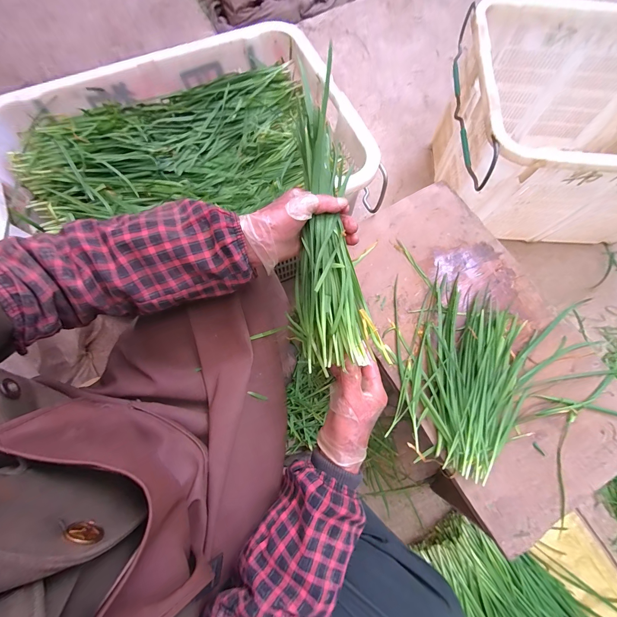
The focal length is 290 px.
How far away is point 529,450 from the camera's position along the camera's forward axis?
46.5 centimetres

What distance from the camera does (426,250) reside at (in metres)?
0.590

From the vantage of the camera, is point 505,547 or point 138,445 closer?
point 138,445

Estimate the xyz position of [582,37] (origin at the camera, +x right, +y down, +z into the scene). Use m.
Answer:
(0.670, -0.657, 0.717)

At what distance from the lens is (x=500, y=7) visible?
67.7cm

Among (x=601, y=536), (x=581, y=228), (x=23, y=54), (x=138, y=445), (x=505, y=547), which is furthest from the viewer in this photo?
(x=23, y=54)

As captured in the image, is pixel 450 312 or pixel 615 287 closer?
pixel 450 312

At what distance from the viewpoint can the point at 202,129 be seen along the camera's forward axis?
26.46 inches

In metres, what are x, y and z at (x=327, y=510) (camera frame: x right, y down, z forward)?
(0.020, 0.213, 0.295)

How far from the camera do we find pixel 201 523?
31.7cm

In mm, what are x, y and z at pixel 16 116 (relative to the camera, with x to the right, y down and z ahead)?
(-566, -369, 601)

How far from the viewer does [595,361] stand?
506 millimetres

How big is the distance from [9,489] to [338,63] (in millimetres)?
1362

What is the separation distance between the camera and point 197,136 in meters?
0.667

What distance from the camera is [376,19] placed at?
114.4 centimetres

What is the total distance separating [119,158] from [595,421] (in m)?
0.997

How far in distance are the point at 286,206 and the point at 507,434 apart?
49.4 centimetres

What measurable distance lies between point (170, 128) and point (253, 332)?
19.94 inches

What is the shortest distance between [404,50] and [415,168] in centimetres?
52.2

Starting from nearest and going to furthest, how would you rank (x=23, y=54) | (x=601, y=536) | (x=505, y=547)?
(x=505, y=547), (x=601, y=536), (x=23, y=54)

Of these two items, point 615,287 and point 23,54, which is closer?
point 615,287

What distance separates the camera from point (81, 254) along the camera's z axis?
31.5cm

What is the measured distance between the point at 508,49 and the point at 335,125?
1.777 ft
